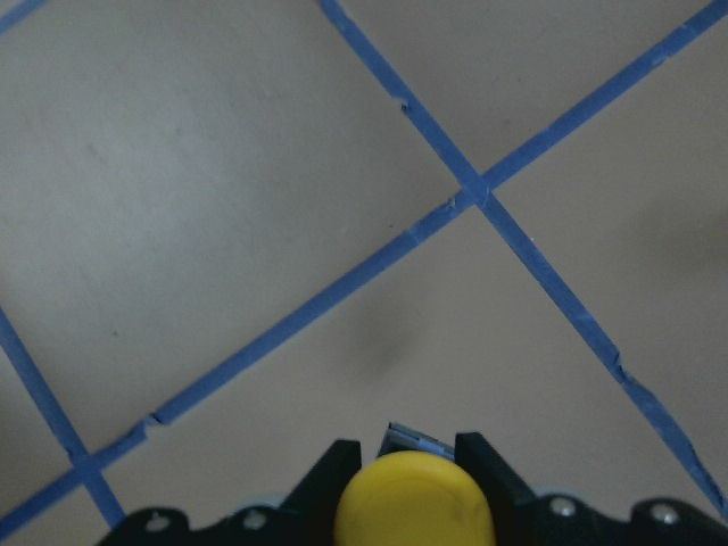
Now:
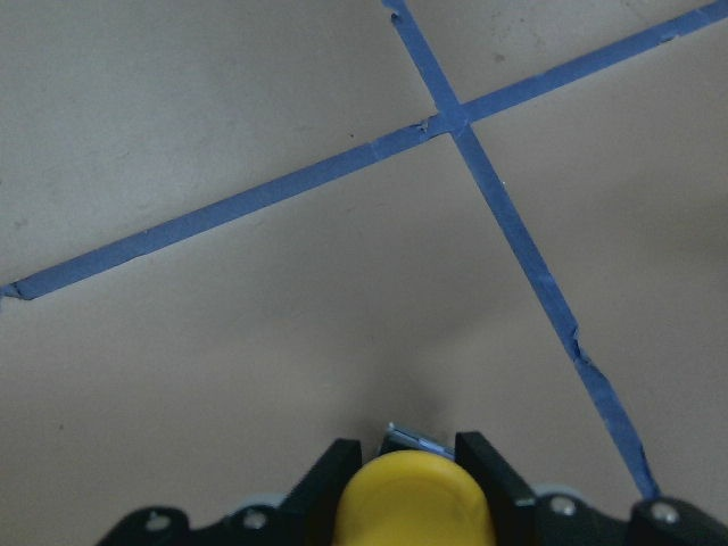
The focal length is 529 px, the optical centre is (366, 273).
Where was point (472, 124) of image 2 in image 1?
[494, 191]
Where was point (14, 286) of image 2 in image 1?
[153, 416]
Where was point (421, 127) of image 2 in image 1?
[449, 205]
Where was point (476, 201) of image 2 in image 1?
[511, 262]
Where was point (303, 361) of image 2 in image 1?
hidden
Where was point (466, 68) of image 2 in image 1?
[478, 139]
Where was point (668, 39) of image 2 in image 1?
[659, 63]
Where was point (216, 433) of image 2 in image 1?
hidden
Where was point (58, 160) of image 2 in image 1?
[157, 303]
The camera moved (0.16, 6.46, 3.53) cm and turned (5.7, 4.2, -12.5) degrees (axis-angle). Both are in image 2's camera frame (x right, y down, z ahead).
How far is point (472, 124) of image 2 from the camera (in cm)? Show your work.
In image 1: (494, 191)
Lens distortion: small
Corrected for the turn = (494, 191) rotated by (-5.7, -4.2, 12.5) degrees = (462, 269)
Disparity in y = 269 - 124 = 145 px
Pixels from centre = 269 - 273 = -4 px
Depth = (focal length · move down - pixels from centre · move ahead) / disparity = (529 · 6.46 - (-4) · 3.53) / 145 = (3417.34 - (-14.12)) / 145 = 3431.46 / 145 = 23.7 cm
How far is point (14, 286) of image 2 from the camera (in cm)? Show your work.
In image 1: (153, 416)
Lens distortion: small
Corrected for the turn = (153, 416) rotated by (-5.7, -4.2, 12.5) degrees = (66, 422)
Disparity in y = 422 - 286 = 136 px
Pixels from centre = 422 - 273 = 149 px
Depth = (focal length · move down - pixels from centre · move ahead) / disparity = (529 · 6.46 - 149 · 3.53) / 136 = (3417.34 - 525.97) / 136 = 2891.37 / 136 = 21.3 cm
